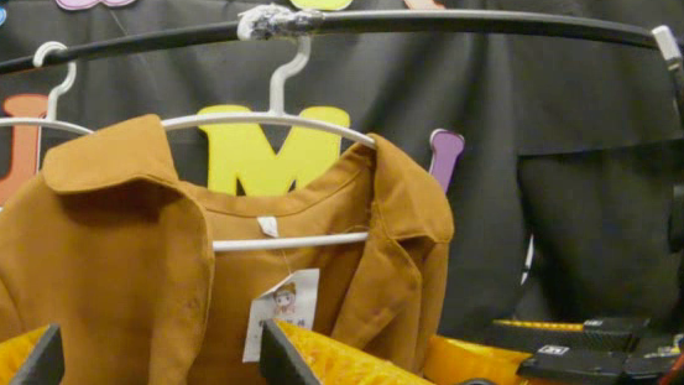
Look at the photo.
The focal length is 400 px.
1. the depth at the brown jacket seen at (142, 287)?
203 mm
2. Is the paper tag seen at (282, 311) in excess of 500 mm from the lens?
No
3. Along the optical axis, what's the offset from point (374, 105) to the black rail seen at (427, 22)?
-659 mm
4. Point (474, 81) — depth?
972 mm
